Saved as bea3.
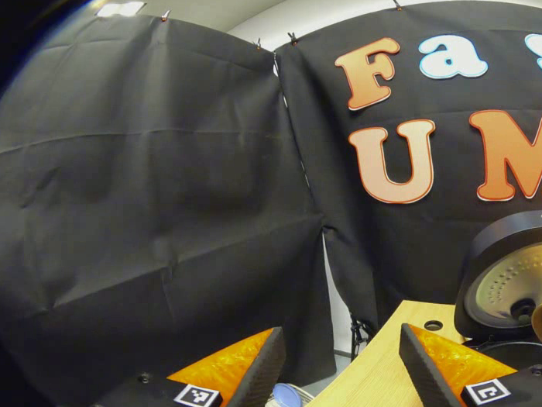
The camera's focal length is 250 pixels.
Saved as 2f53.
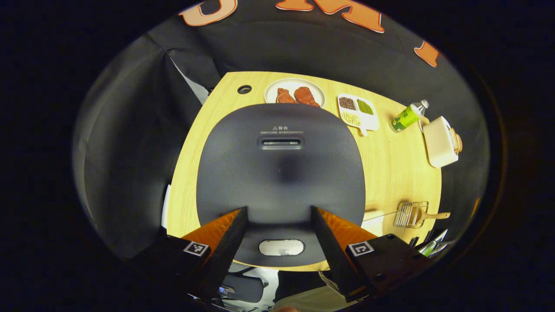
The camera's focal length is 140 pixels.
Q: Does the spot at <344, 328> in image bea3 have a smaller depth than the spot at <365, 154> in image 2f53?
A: No
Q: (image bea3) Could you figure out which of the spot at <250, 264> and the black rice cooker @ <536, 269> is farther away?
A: The spot at <250, 264>
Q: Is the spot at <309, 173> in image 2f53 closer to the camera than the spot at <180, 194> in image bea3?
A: Yes
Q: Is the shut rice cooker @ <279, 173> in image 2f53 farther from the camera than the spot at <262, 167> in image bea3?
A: No
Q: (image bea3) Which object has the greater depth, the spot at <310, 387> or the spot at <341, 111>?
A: The spot at <310, 387>
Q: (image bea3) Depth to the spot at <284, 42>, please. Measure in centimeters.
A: 108.8 centimetres
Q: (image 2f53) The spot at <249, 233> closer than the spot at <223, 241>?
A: No
